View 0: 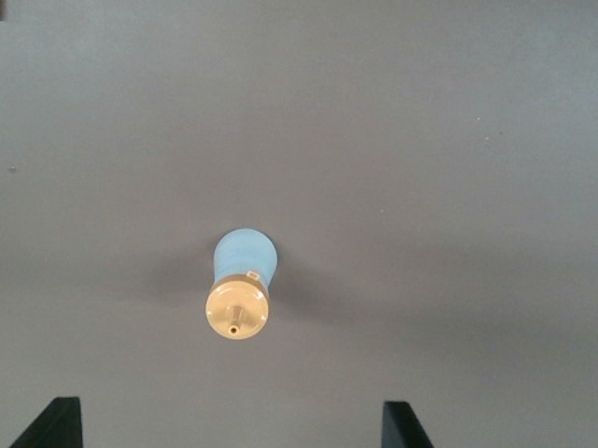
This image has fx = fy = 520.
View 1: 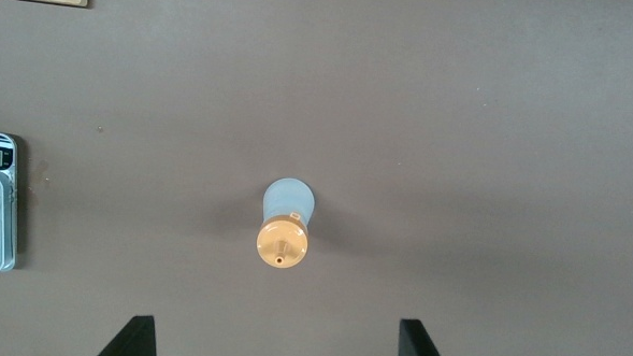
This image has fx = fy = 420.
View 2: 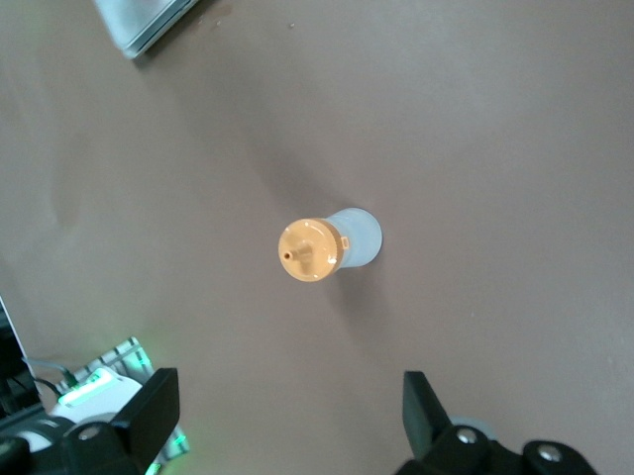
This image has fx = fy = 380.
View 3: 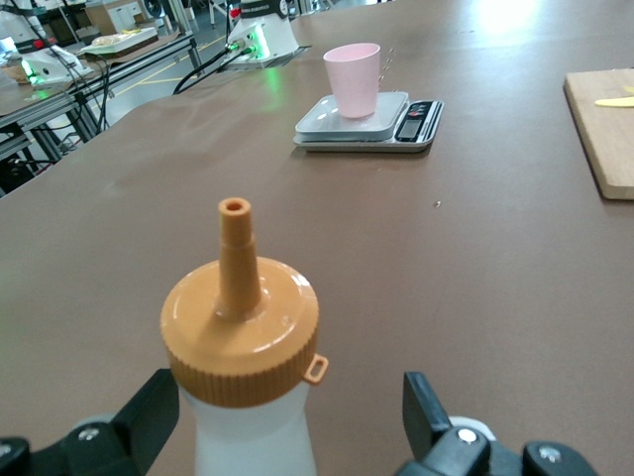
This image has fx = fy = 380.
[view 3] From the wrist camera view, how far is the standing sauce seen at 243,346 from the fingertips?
Approx. 5.5 cm.
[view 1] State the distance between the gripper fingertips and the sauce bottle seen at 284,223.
Approx. 26.4 cm.
